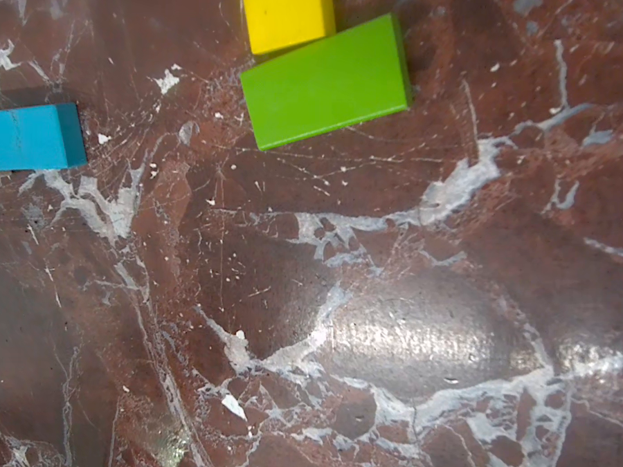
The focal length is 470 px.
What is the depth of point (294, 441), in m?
0.248
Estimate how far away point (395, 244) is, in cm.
19.3
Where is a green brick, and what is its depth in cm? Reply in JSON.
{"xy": [336, 83], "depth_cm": 16.8}
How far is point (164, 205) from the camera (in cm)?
23.7
